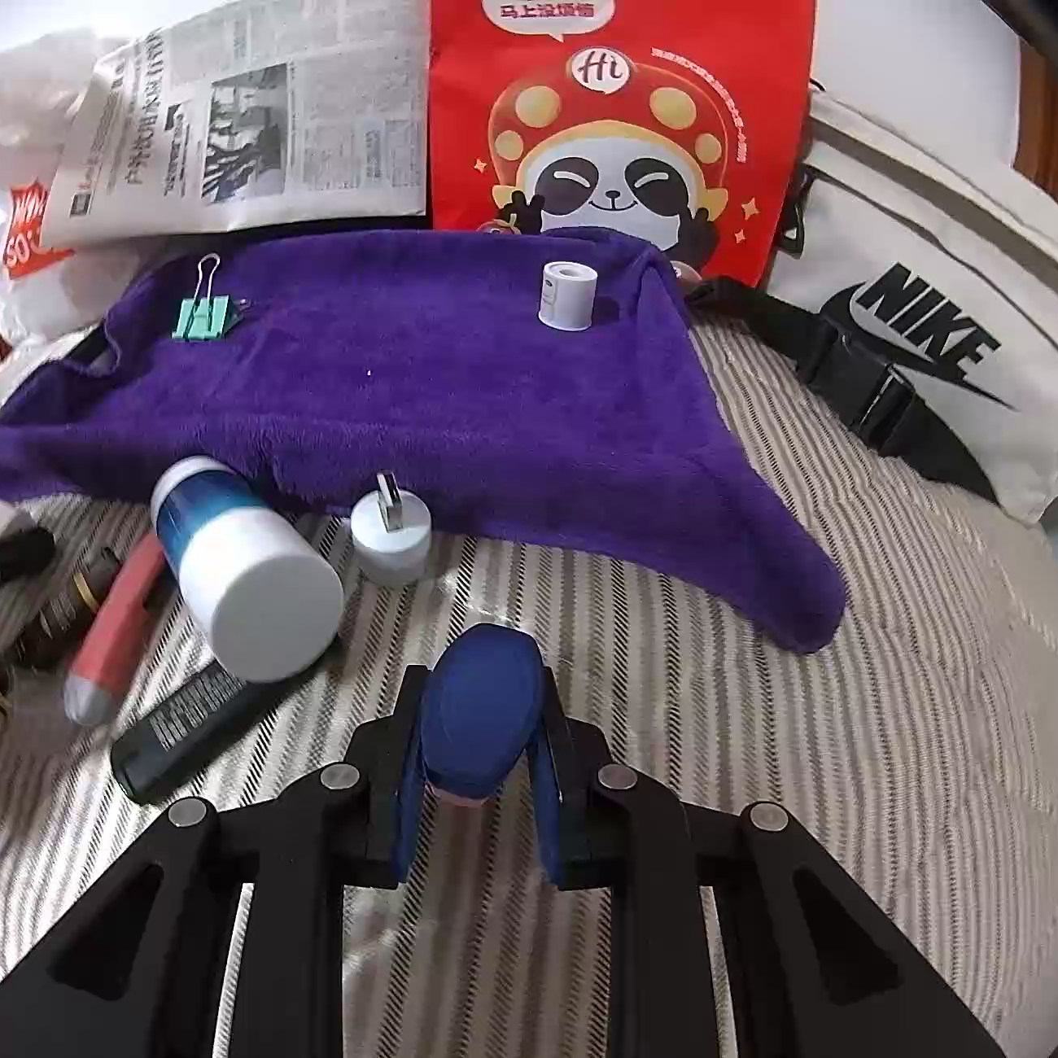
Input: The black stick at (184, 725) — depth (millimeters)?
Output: 112 mm
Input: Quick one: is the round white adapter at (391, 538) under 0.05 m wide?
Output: yes
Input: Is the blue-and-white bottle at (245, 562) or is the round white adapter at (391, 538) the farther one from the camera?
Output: the round white adapter
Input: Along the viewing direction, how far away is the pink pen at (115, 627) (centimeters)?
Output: 12.9 cm
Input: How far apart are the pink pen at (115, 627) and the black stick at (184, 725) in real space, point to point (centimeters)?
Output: 4.7 cm
